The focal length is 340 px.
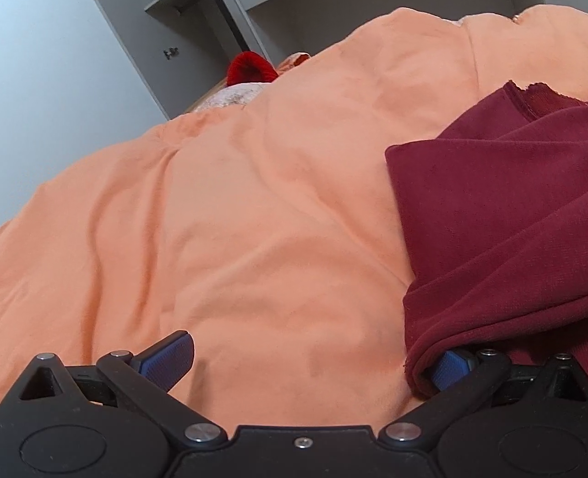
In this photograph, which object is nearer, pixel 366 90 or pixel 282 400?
pixel 282 400

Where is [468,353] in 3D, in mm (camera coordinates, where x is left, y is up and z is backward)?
(-57, -37, -96)

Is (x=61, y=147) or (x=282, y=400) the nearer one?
(x=282, y=400)

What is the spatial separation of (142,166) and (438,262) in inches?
18.16

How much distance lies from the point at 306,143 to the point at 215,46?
211.8 centimetres

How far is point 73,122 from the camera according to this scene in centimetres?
118.5

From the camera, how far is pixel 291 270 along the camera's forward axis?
0.19 metres

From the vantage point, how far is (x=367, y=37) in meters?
0.41

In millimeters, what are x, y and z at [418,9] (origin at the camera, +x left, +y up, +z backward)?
(-708, 1337, -1555)

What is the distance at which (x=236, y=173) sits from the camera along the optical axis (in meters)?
0.32

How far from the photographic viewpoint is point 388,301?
0.17 meters

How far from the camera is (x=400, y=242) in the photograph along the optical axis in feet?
0.64

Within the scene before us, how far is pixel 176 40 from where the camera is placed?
66.08 inches

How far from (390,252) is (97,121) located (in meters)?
1.55

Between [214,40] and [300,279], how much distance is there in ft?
7.57

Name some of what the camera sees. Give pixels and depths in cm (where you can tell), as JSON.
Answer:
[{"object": "dark red garment", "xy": [529, 219]}, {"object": "pale pillow", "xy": [231, 97]}, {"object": "orange bedspread", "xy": [231, 219], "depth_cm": 24.7}]

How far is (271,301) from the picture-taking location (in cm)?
18.0
